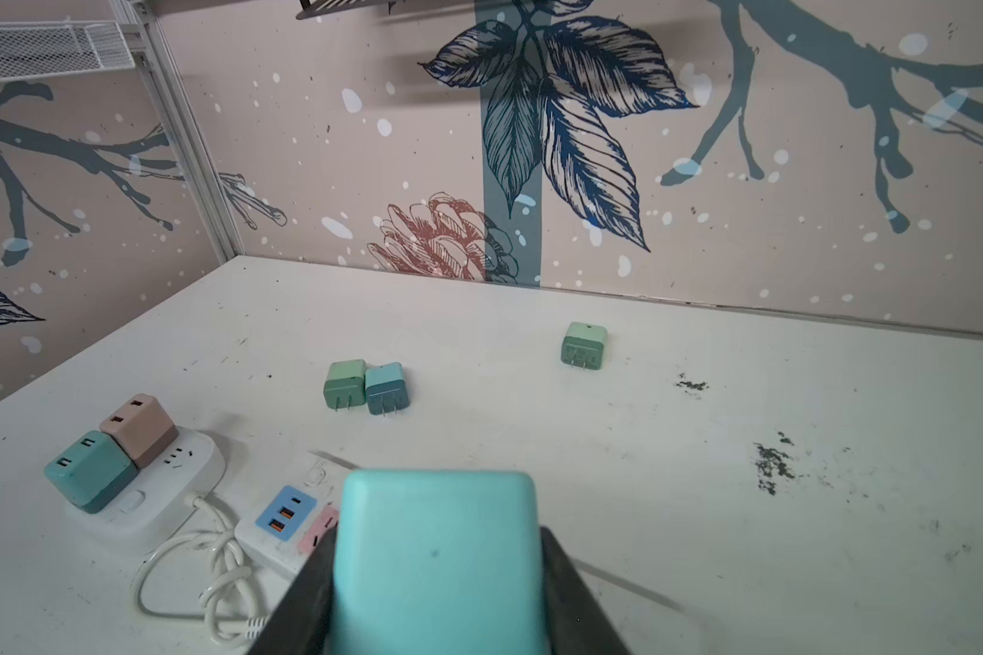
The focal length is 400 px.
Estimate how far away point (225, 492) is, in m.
0.36
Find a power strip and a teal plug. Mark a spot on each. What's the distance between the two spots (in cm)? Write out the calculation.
Power strip: pixel (294, 511), depth ≈ 30.4 cm
Teal plug: pixel (91, 471), depth ≈ 31.2 cm
Difference in the image plane ≈ 16.3 cm
Depth difference = 31.2 - 30.4 = 0.8 cm
Straight-line distance = √(difference in the image plane² + depth difference²) = √(16.3² + 0.8²) = 16.3 cm
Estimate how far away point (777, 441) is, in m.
0.34
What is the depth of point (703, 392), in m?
0.39
